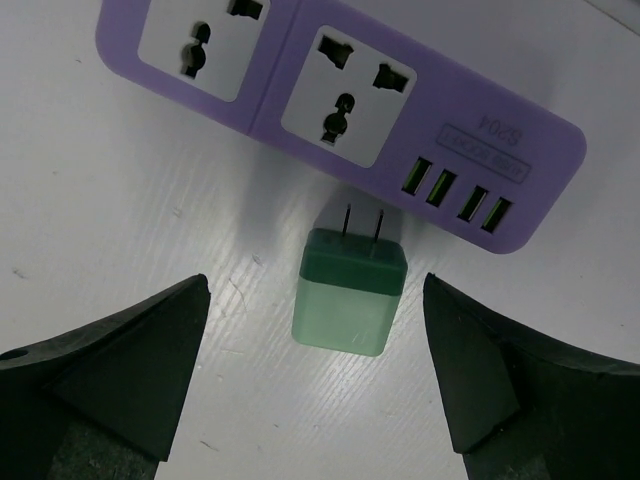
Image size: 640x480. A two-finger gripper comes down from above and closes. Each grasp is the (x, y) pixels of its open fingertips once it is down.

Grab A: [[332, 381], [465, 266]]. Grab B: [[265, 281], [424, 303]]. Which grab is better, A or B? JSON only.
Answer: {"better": "B", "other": "slips"}

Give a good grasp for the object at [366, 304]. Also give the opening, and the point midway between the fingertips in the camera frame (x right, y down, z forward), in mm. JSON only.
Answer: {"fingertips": [[276, 262], [419, 288]], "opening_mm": 63, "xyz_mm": [9, 16, 171]}

